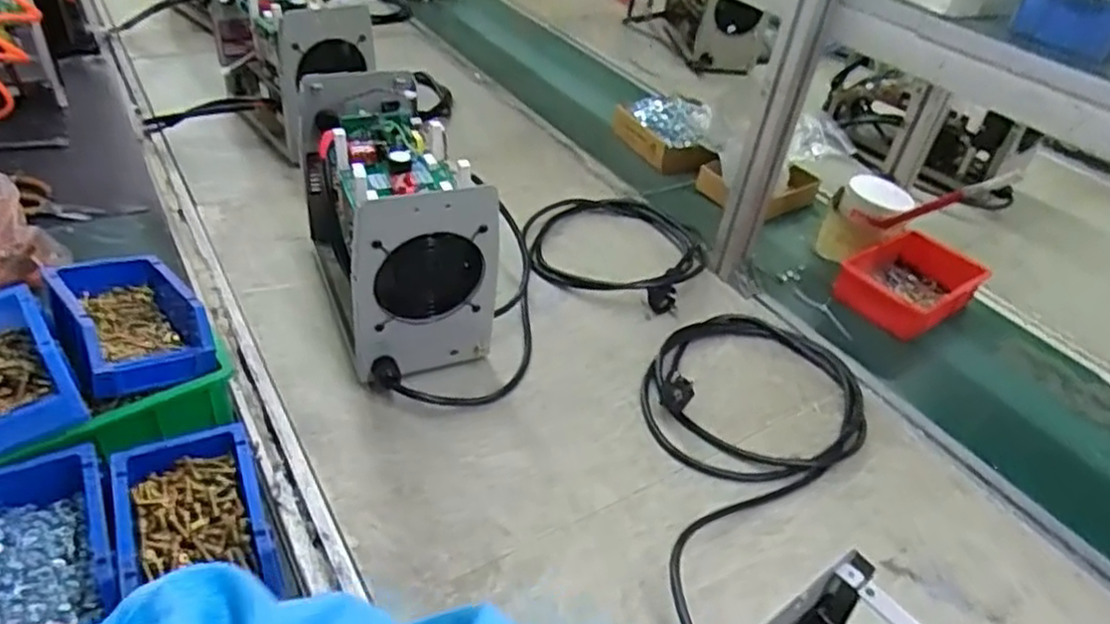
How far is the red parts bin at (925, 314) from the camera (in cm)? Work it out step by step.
Endpoints: (859, 252), (957, 313)
True size ≈ 16.5 cm
Apparent size = √((957 − 859)² + (313 − 252)²) = 115 px
Focal length ≈ 720 px
Depth = focal length × true size / apparent size = 720 × 16.5 / 115 = 103.3 cm
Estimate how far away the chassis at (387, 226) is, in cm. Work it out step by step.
Endpoints: (383, 71), (423, 372)
True size ≈ 35.3 cm
Apparent size = √((423 − 383)² + (372 − 71)²) = 304 px
Depth = focal length × true size / apparent size = 720 × 35.3 / 304 = 83.6 cm
